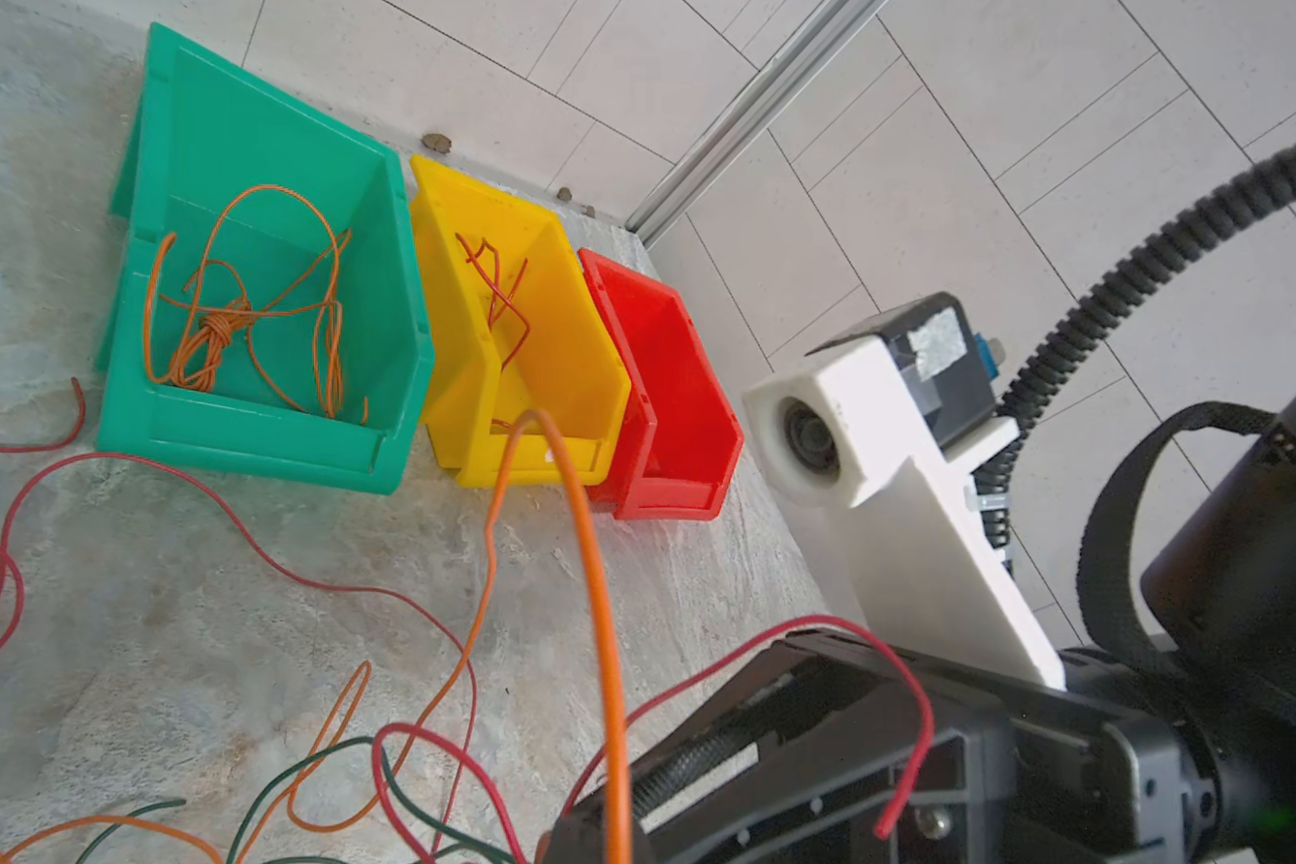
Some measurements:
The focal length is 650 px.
How wide do my fingers need to spread to hold the green bin at (226,133)? Round it. -> 0.12 m.
